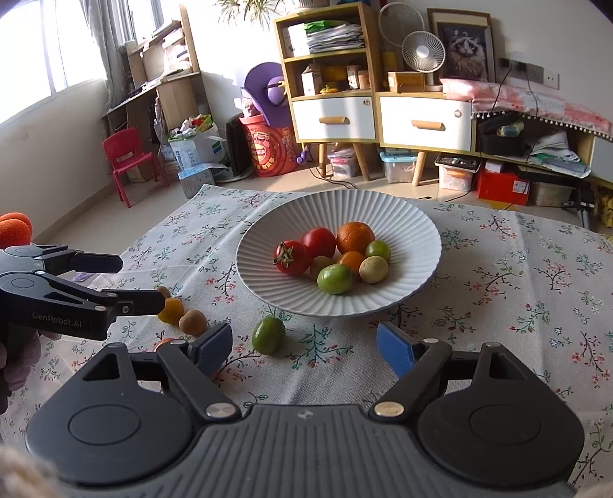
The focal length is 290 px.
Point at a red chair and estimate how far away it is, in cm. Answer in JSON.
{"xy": [128, 161], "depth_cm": 162.2}
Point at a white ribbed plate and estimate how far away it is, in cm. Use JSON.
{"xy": [268, 230], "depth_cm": 32.7}
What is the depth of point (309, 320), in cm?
25.2
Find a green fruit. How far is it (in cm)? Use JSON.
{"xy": [268, 334], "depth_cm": 22.9}
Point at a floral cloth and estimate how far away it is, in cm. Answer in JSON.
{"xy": [498, 291], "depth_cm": 23.0}
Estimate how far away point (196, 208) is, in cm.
50.3
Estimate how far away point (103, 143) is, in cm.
147.7
